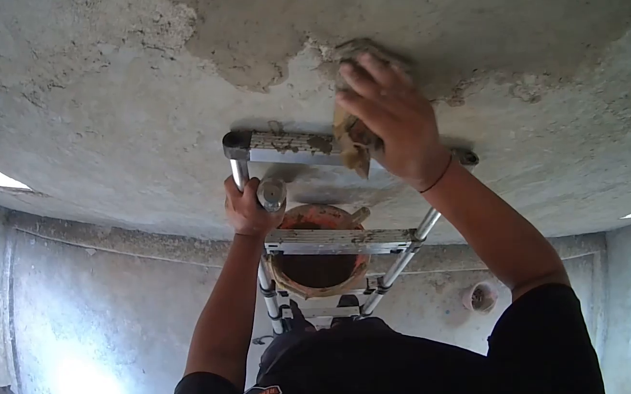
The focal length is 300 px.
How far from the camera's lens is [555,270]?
290 mm

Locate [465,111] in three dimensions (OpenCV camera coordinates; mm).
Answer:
(203, -116, 353)

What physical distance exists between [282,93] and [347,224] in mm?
572

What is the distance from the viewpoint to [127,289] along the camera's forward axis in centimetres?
182.2

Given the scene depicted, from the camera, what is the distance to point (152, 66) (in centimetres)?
27.8

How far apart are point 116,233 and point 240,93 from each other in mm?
2087

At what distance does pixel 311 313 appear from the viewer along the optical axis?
3.908 feet

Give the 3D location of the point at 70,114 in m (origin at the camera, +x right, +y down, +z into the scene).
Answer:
(-0.421, -0.133, 0.362)

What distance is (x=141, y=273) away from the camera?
6.084 feet

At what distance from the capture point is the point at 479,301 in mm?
1961

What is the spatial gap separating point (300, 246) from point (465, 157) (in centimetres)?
40.5

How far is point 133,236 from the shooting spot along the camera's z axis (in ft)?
6.199

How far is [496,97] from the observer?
1.008ft

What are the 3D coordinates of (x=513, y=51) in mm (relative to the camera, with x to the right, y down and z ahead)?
(197, -146, 222)

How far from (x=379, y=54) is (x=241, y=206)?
35.7 cm

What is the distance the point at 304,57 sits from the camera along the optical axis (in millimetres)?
280
